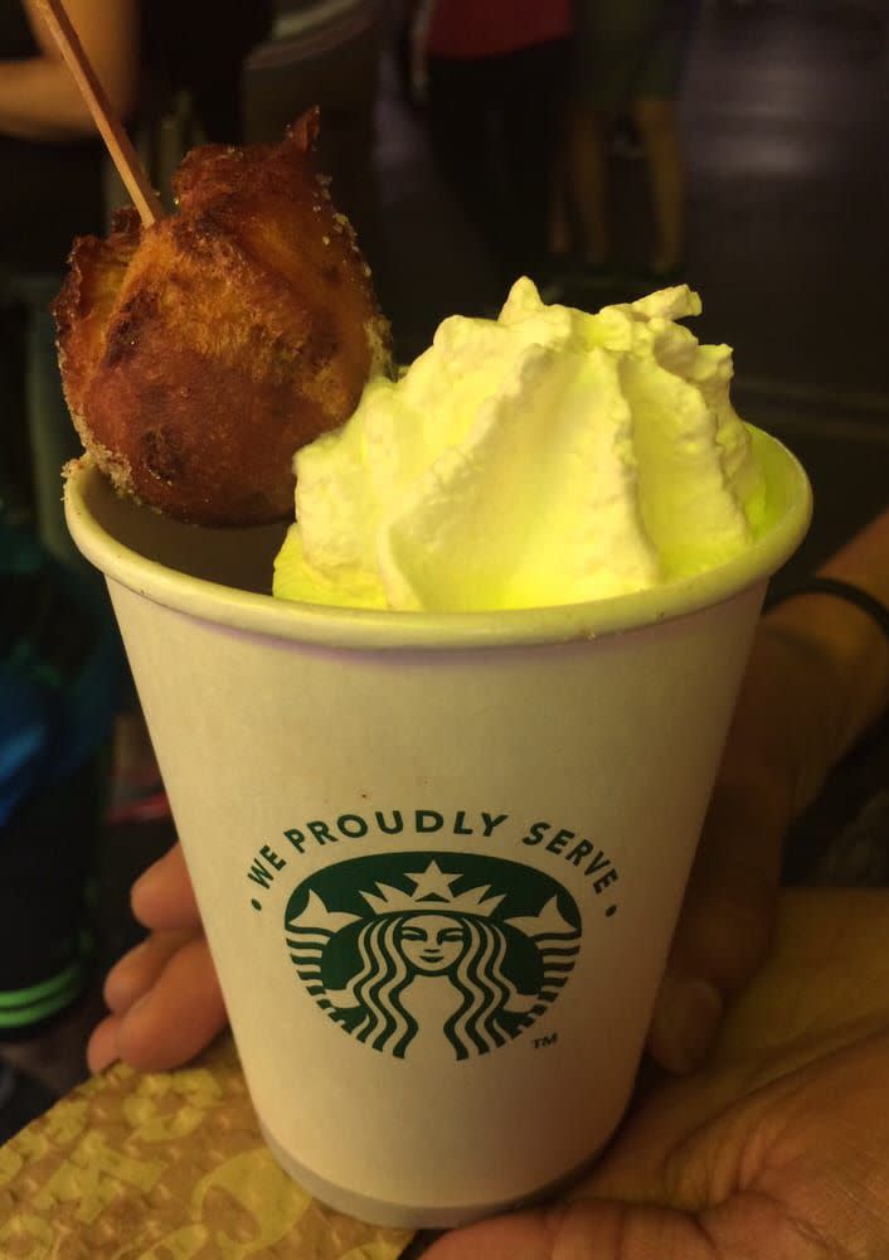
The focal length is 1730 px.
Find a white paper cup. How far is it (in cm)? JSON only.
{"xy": [431, 843], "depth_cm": 22.3}
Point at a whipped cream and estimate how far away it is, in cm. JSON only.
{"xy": [530, 468], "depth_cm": 22.6}
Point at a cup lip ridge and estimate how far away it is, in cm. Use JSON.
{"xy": [437, 626], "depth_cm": 20.3}
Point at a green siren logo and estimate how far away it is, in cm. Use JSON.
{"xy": [433, 950], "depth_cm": 23.4}
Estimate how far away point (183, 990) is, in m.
0.29
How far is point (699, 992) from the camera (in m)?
0.28
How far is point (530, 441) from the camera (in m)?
0.23
